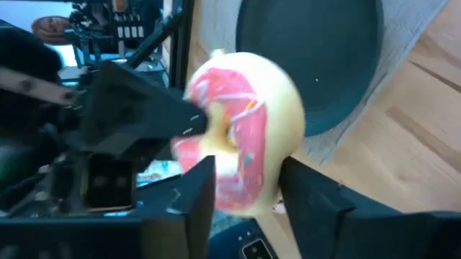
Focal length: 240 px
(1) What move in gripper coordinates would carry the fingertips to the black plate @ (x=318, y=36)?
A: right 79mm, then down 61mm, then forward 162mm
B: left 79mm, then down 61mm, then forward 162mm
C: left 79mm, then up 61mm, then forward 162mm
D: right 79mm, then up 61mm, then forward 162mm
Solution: D: right 79mm, then up 61mm, then forward 162mm
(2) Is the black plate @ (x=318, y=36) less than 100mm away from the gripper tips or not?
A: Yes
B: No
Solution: B: No
